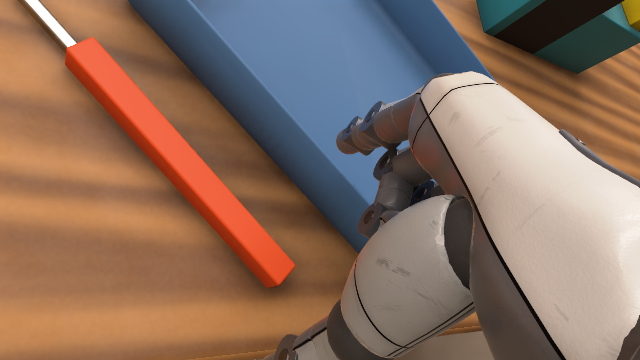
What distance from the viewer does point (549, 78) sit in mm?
588

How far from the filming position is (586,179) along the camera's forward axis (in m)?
0.081

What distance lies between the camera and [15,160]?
22.0cm

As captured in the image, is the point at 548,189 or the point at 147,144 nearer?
the point at 548,189

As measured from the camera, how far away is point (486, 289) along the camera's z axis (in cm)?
8.2

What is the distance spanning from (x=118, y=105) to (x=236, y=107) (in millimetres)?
73

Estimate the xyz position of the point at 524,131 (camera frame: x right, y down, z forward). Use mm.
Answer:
(48, -11, 100)

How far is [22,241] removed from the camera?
21.1 cm

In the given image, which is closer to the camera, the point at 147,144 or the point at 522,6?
the point at 147,144

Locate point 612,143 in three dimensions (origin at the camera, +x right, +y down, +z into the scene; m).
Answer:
(0.433, -0.054, 0.634)

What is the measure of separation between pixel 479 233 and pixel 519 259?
0.011 meters

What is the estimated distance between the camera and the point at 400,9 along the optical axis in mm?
413

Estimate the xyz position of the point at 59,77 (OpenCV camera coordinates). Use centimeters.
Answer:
(-14.9, -5.8, 24.4)

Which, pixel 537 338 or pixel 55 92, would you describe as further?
pixel 55 92

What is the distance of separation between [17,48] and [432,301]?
259 mm

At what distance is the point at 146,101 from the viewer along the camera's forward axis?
249 mm

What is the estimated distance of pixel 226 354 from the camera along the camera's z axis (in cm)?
24.7

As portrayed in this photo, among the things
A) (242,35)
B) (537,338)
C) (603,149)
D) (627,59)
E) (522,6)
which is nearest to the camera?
(537,338)

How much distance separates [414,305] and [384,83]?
1.040 feet

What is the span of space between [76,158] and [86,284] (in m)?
0.069

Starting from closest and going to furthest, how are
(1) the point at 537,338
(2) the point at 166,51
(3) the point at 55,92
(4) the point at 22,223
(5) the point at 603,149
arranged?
(1) the point at 537,338 < (4) the point at 22,223 < (3) the point at 55,92 < (2) the point at 166,51 < (5) the point at 603,149

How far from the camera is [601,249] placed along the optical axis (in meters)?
0.069

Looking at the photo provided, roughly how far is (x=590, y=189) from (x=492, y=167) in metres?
0.020
